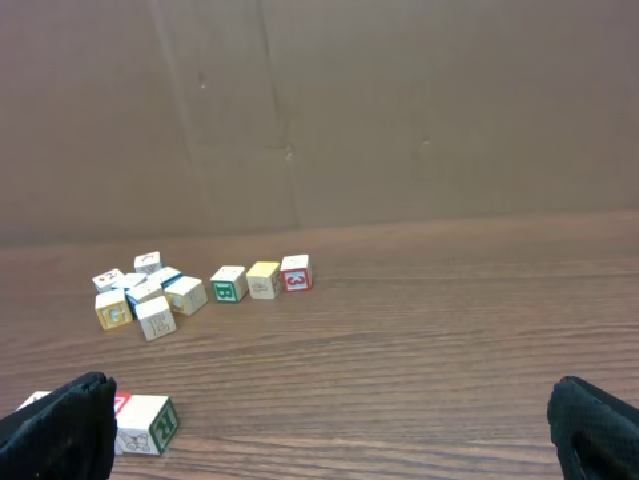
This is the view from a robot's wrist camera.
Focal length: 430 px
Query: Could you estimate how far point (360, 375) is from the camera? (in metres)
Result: 0.360 metres.
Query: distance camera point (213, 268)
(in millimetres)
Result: Approximately 585 millimetres.
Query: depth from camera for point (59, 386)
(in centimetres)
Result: Close to 41.0 centimetres.
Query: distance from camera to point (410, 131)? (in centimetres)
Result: Roughly 56.3 centimetres from the viewpoint.
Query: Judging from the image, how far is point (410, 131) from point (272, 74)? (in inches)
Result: Just about 7.7 inches.
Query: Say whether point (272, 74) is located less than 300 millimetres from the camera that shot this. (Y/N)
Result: N.
